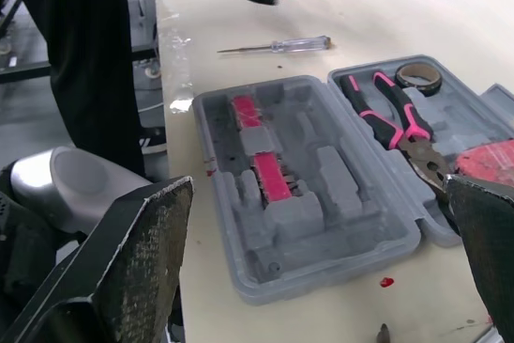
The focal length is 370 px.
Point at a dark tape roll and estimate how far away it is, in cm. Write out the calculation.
Position in the image: (420, 70)
Edge pixels: (398, 69), (440, 85)
Apparent size = √((440 - 398)² + (85 - 69)²) = 45 px
Physical size ≈ 4.3 cm
Depth = focal length · physical size / apparent size = 370 · 4.3 / 45 = 35.4 cm
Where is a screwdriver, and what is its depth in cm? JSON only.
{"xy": [323, 42], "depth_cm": 42.9}
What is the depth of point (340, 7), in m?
0.511
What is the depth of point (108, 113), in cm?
85.3
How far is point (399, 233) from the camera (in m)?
0.233
